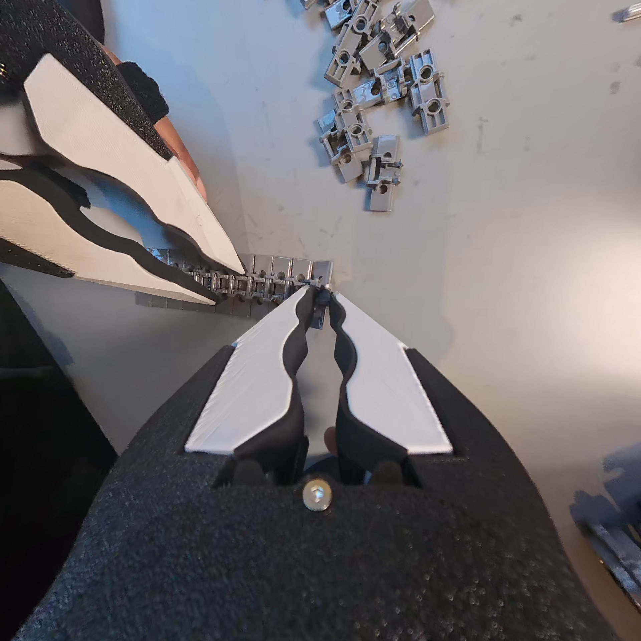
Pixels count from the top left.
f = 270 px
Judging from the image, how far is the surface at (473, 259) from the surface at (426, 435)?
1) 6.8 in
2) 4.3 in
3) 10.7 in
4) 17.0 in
2
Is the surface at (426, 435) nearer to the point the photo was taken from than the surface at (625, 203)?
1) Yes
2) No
1
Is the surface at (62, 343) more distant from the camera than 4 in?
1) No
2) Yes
2
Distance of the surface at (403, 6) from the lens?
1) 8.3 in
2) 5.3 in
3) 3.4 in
2
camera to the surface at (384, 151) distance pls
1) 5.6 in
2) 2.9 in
1
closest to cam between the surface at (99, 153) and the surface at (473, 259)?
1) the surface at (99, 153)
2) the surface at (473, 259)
1
